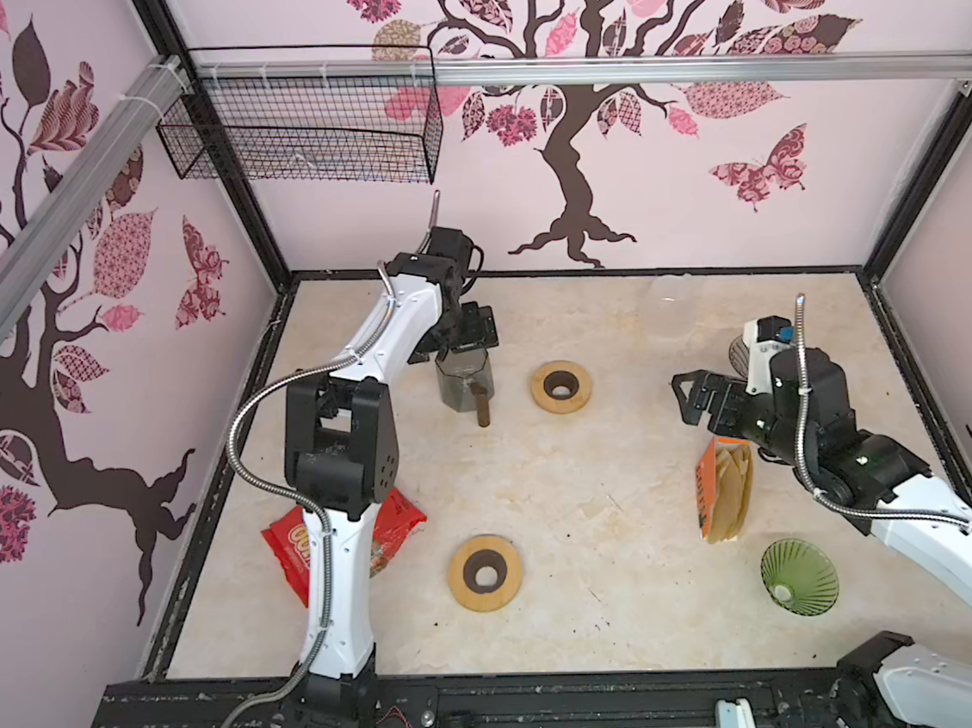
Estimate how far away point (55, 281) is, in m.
0.712
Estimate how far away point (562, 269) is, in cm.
125.2
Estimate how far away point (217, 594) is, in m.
0.854
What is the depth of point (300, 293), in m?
1.200
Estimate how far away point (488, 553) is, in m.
0.858
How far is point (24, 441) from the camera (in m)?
0.666
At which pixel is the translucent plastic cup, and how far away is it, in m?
(671, 304), 1.153 m
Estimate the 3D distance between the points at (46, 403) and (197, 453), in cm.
30.0
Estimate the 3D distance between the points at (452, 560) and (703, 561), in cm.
35.3
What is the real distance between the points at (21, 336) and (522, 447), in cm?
63.2
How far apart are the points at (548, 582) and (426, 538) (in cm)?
18.7
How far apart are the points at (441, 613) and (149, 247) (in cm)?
64.4
